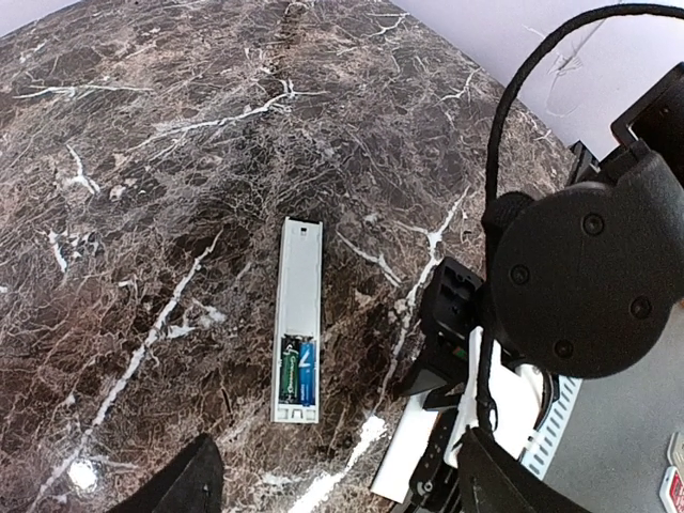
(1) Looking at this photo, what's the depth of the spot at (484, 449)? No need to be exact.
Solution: Approximately 0.08 meters.
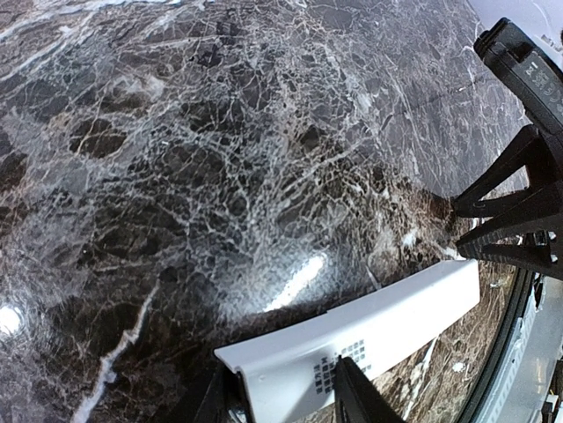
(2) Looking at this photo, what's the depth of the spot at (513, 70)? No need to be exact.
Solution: Approximately 0.08 meters.
